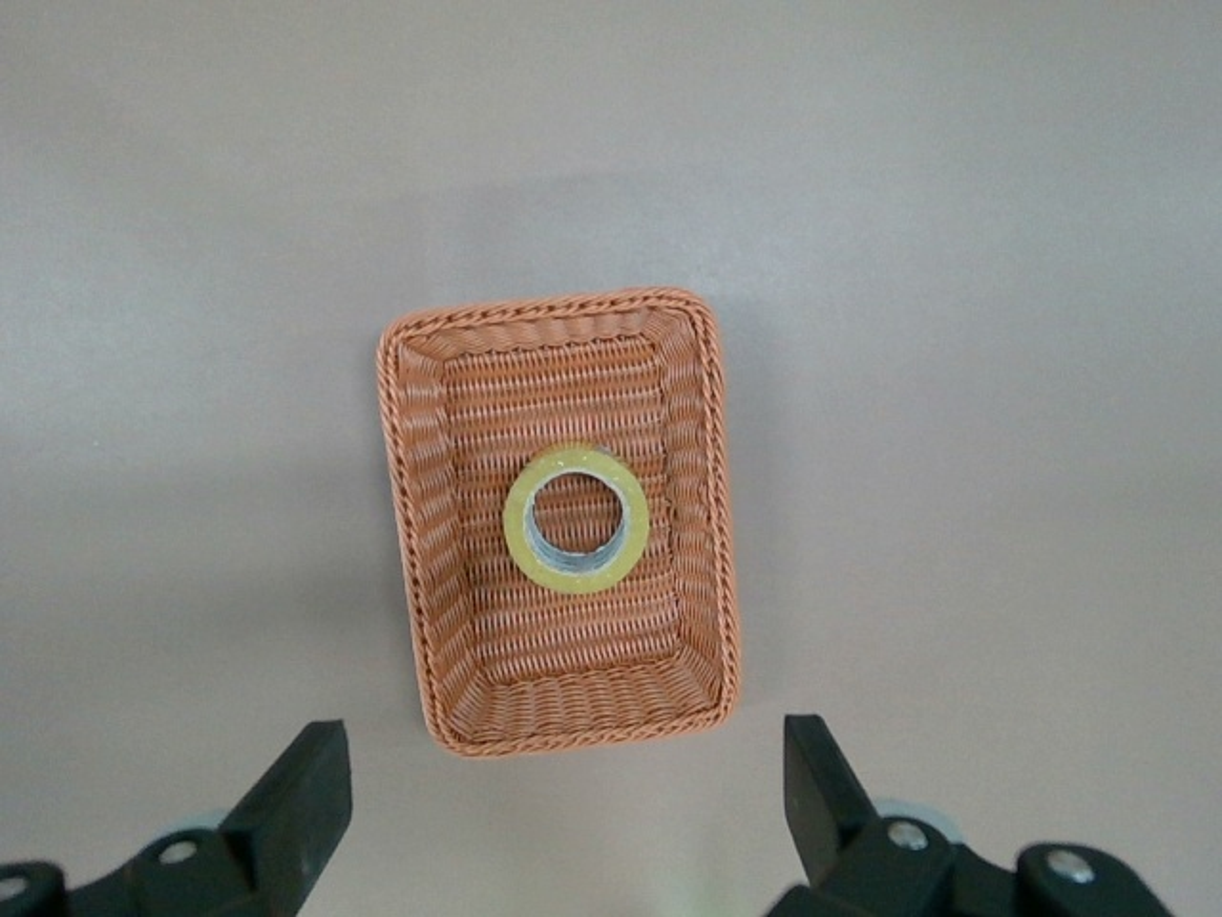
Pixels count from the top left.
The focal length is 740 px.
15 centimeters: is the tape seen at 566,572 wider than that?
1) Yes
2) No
2)
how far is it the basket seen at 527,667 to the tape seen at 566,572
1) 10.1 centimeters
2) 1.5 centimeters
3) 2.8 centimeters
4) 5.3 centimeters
1)
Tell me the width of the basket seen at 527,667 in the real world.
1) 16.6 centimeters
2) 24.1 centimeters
2)
